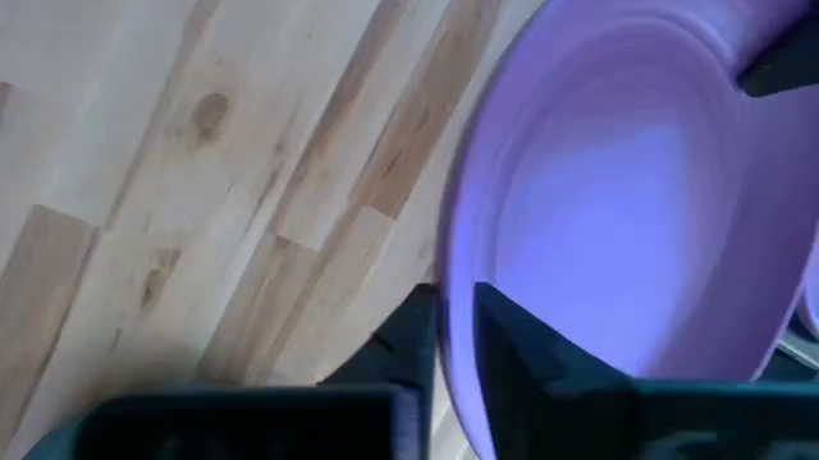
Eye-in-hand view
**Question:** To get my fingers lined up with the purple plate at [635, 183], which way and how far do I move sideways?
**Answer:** 7.4 centimetres to the right

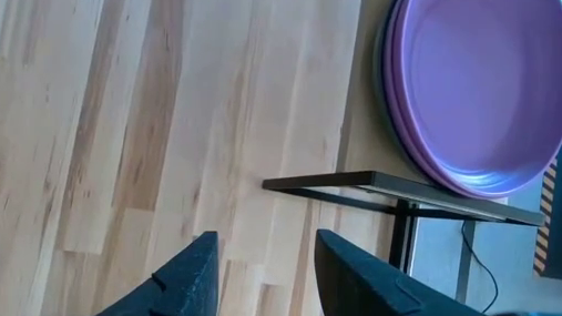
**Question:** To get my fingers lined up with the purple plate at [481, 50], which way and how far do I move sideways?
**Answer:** 19.7 centimetres to the right

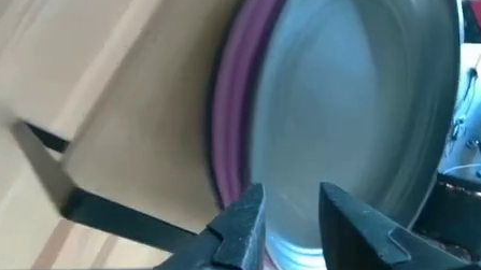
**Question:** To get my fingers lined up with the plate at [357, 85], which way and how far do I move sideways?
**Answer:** 4.8 centimetres to the right

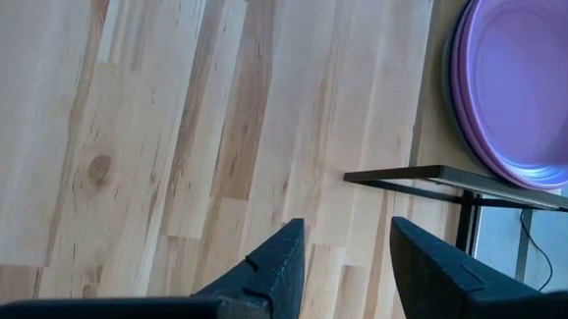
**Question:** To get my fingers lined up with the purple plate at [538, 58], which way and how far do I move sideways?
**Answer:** 19.7 centimetres to the right

